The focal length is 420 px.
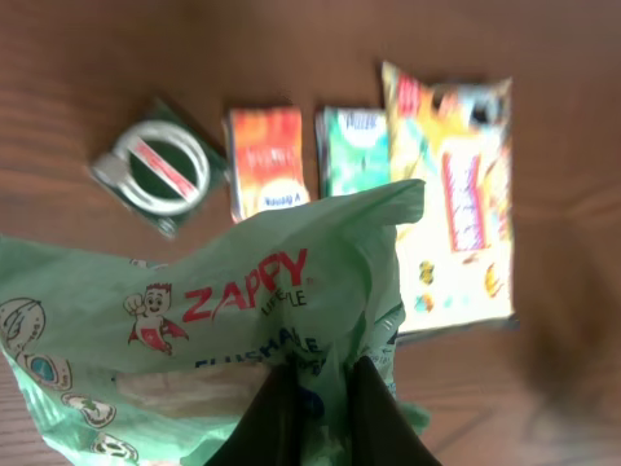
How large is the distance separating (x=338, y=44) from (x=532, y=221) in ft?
0.844

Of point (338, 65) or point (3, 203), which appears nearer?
point (3, 203)

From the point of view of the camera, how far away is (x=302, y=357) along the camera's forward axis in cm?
8.6

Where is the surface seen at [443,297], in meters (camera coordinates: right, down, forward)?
(0.104, 0.050, 0.328)

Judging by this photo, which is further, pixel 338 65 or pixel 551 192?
pixel 551 192

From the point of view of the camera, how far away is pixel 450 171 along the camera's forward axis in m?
0.330

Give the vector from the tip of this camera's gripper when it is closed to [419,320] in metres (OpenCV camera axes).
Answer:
(0.085, 0.035, 0.233)

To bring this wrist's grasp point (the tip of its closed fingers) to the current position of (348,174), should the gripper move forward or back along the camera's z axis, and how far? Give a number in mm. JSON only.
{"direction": "forward", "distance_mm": 211}

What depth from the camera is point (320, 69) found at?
0.330 m

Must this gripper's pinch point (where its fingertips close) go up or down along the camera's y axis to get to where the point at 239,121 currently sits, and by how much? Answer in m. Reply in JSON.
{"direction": "up", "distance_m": 0.108}

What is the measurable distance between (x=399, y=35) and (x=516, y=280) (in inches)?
10.04

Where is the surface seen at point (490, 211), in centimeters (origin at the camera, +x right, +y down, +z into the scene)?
(15.0, -1.8, 34.6)

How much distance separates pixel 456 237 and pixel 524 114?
180mm

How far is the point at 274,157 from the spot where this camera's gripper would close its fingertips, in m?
0.207

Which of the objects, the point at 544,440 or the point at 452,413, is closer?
the point at 452,413

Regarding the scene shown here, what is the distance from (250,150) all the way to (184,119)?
5.5 centimetres

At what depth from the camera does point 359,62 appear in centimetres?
34.4

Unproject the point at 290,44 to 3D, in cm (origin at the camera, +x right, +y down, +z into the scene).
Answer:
(-1.5, -14.4, 32.1)

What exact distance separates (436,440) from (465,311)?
12.7 cm

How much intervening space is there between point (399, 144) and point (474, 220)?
88 millimetres

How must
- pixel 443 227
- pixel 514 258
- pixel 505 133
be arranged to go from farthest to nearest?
pixel 514 258 → pixel 505 133 → pixel 443 227

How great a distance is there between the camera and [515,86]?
0.410 metres

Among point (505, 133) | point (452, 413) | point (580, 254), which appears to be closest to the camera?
point (505, 133)

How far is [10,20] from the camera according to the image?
253 millimetres

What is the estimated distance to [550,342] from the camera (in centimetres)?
42.6

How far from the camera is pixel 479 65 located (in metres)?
0.393

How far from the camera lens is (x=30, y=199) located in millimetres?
256
